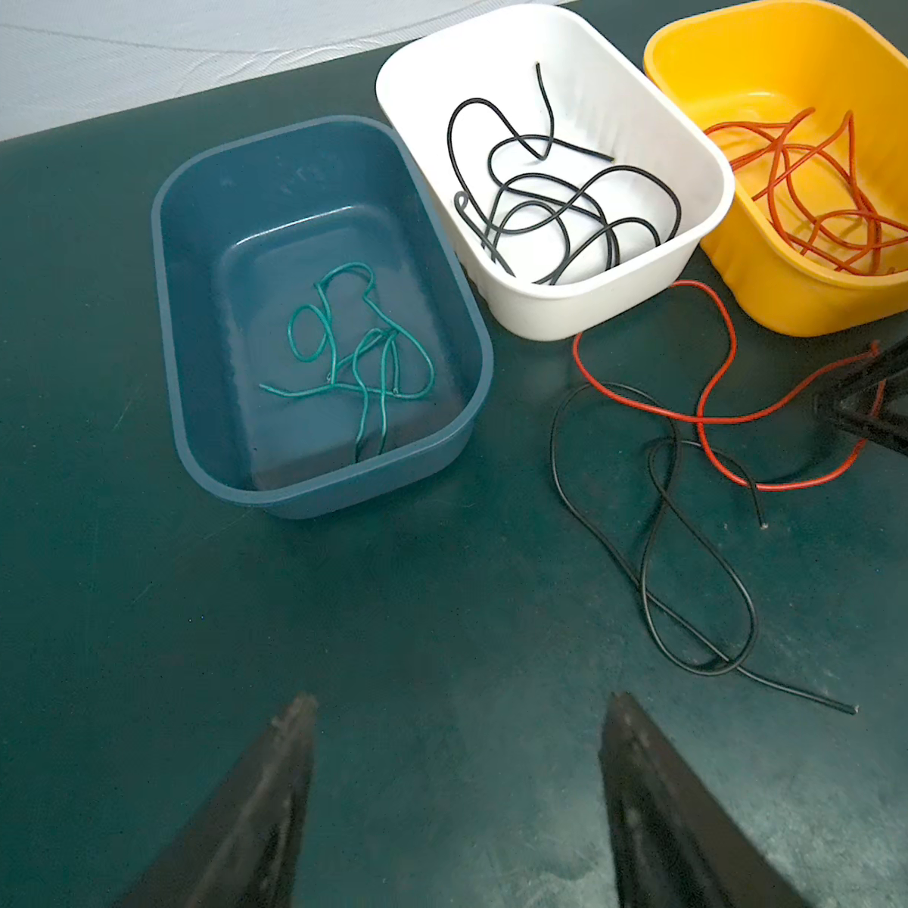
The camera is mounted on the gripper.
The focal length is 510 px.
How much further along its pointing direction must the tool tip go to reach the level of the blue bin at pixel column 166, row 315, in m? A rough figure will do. 0.22
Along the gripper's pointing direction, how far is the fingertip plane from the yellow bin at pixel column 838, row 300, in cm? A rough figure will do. 22
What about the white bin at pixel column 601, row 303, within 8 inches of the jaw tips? No.
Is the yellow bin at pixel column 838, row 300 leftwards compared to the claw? No.
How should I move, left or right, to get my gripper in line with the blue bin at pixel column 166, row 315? left
